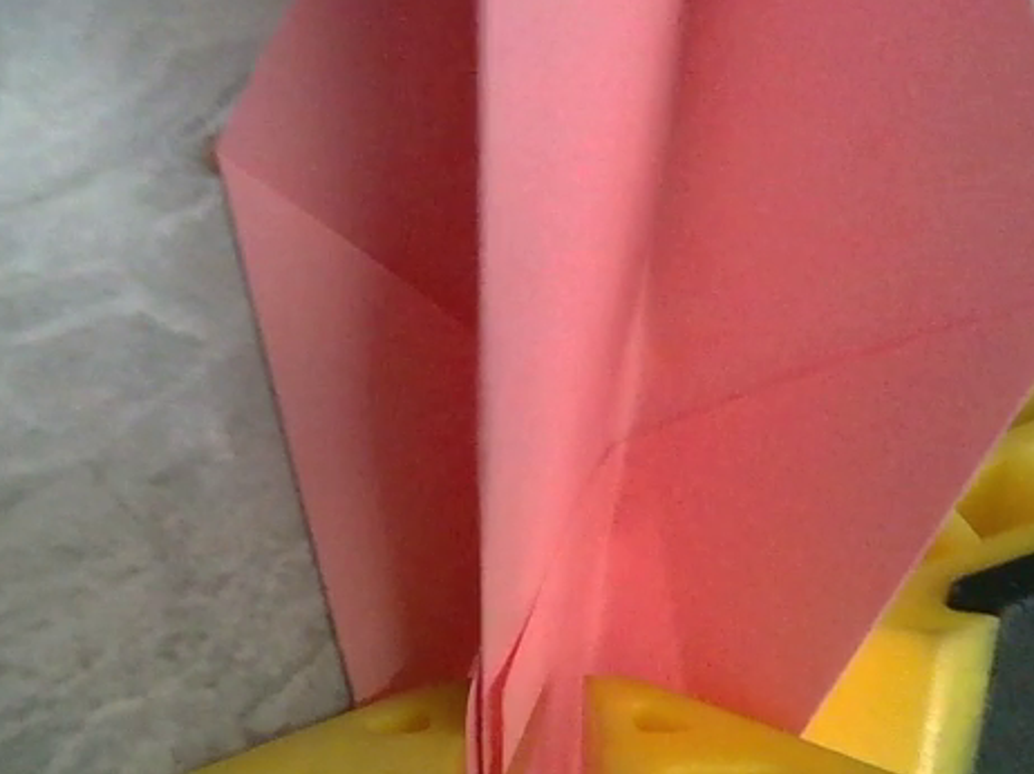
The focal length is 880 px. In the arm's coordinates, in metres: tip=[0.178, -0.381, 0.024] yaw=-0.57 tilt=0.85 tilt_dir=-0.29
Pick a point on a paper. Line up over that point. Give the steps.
Paper: pixel (701, 119)
Going straight down, the gripper lands at: (529, 725)
Error right in the image ≈ 0.011 m
Error up in the image ≈ 0.061 m
Image right, in the arm's axes = (cos(yaw), sin(yaw)) = (cos(-0.57), sin(-0.57)) = (0.842, -0.540)
Image up, in the arm's axes = (-sin(yaw), cos(yaw)) = (0.540, 0.842)
Move = error right · image right + error up · image up = 0.011 · (0.842, -0.540) + 0.061 · (0.540, 0.842) = (0.042, 0.045) m
Target = tip + move = (0.178, -0.381) + (0.042, 0.045) = (0.220, -0.336) m
Distance to move = √(0.042² + 0.045²) = 0.062 m
Lined up to begin with (within 0.02 m)? 0.062 ≥ 0.02, so no
